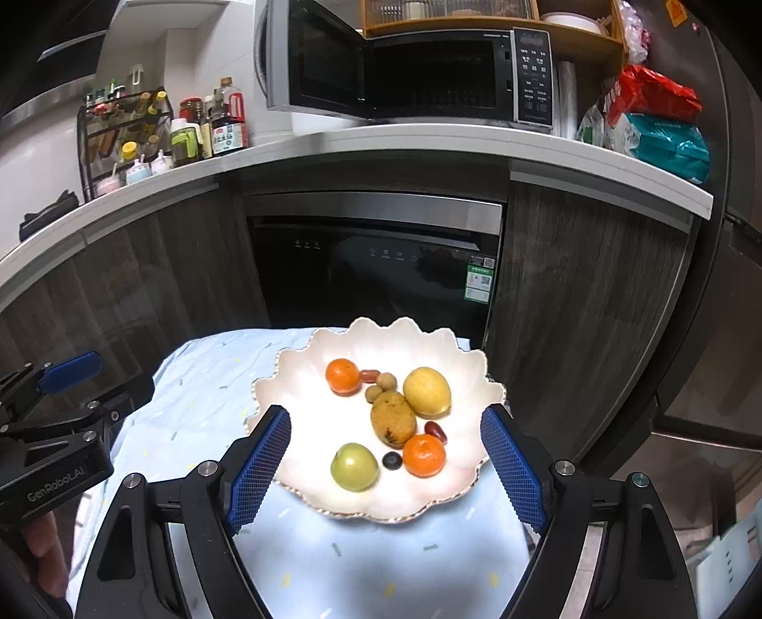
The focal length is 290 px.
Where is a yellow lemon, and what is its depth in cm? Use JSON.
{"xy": [427, 392], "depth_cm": 32.2}
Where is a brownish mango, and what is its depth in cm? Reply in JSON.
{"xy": [392, 418], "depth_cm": 30.6}
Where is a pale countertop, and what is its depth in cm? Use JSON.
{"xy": [428, 138], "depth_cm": 35.0}
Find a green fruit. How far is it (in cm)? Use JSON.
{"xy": [355, 467], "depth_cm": 25.5}
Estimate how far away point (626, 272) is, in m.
0.333
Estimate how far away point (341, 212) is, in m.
0.515
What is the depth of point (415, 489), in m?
0.266
